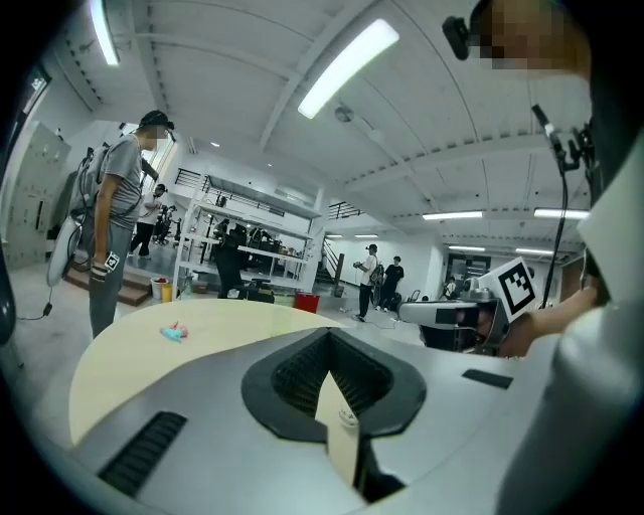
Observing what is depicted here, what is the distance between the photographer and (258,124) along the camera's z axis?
70.18 inches

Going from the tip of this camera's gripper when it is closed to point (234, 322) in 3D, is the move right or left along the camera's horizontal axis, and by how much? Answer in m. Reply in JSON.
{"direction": "left", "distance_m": 0.371}

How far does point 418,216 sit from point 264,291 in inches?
160.36

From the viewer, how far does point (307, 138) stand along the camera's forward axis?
2.03 meters

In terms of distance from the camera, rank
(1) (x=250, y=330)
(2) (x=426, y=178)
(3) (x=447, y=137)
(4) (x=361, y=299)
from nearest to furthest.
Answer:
(1) (x=250, y=330) < (3) (x=447, y=137) < (2) (x=426, y=178) < (4) (x=361, y=299)

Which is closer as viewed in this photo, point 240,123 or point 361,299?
point 240,123

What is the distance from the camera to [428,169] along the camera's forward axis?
1.77 m

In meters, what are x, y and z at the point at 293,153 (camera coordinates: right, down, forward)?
(-0.570, -1.878, 2.462)

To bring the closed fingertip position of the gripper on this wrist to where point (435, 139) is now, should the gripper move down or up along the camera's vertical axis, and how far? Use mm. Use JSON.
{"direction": "up", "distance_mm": 1528}

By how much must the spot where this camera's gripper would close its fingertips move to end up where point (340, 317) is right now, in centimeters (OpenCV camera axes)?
(34.3, 129.1, 301.9)

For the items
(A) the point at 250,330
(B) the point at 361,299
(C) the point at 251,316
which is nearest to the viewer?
(A) the point at 250,330

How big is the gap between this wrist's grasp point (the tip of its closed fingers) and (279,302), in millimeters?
2296

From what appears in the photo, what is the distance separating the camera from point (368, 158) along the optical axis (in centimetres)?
220.0

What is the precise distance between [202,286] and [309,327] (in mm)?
2082

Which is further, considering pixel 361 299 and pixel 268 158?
pixel 361 299

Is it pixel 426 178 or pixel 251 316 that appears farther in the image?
pixel 426 178

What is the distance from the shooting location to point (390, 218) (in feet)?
13.80

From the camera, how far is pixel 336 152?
2248mm

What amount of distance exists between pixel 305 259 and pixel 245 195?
1498 mm

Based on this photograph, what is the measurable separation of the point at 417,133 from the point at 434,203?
5.951 ft

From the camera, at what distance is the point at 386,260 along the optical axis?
5.23m

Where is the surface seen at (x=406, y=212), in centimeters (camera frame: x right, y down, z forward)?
(220.9, -115.2, 374.7)

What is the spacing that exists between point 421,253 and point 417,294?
1300 mm

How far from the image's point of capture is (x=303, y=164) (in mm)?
2682

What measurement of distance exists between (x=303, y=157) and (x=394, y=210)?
2728 mm

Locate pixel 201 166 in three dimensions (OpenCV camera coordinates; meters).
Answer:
(-5.570, -4.047, 5.206)

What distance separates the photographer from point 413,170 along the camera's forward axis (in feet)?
6.25
